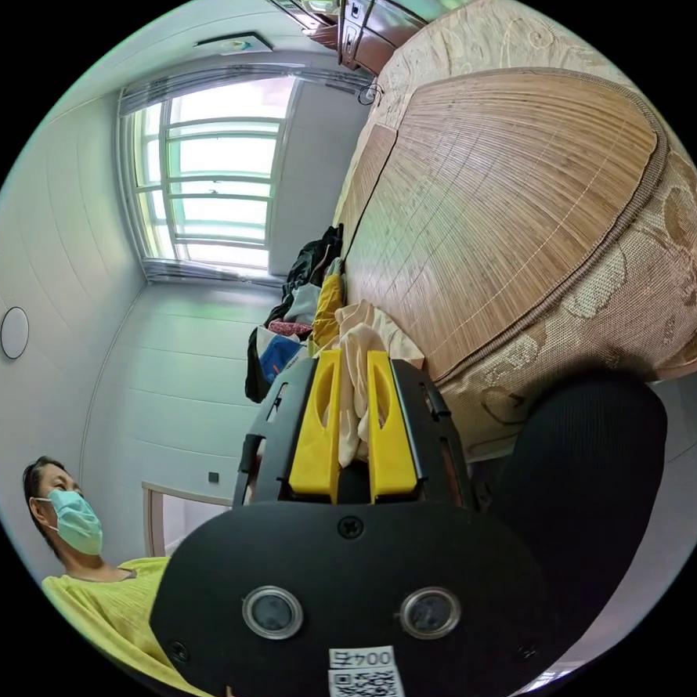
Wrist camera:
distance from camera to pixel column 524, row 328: 14.9 cm
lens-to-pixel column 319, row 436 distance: 7.2 cm
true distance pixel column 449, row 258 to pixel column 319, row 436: 27.3 cm
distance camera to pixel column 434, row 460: 6.2 cm
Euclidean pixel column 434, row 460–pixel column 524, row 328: 15.8 cm
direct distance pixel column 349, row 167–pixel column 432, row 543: 174.8 cm
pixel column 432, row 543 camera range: 3.7 cm
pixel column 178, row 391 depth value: 192.1 cm
